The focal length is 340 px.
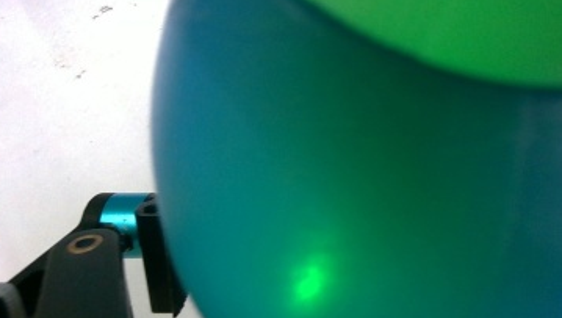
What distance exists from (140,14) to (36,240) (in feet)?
0.540

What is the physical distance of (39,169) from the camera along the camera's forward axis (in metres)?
0.196

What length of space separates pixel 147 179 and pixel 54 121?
0.074m

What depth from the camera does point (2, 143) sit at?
0.664ft

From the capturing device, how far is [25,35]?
236mm

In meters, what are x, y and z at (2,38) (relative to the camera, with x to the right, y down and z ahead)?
(-0.194, -0.084, 0.234)

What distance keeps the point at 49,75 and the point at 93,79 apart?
0.096 feet

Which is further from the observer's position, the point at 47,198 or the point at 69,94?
the point at 69,94

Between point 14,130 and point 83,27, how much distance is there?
3.42 inches

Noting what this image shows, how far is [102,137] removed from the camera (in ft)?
0.676

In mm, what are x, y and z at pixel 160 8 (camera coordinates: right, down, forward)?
(-90, -112, 249)

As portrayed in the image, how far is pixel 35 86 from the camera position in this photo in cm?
21.9

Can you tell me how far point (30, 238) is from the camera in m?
0.181

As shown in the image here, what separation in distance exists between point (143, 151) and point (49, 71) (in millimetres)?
92

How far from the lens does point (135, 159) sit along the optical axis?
0.201m

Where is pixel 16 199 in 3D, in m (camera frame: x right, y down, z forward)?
(-0.147, 0.023, 0.189)

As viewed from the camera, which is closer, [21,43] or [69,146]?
[69,146]

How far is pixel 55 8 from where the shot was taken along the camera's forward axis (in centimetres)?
24.7

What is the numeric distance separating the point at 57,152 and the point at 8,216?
42mm

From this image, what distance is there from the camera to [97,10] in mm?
247
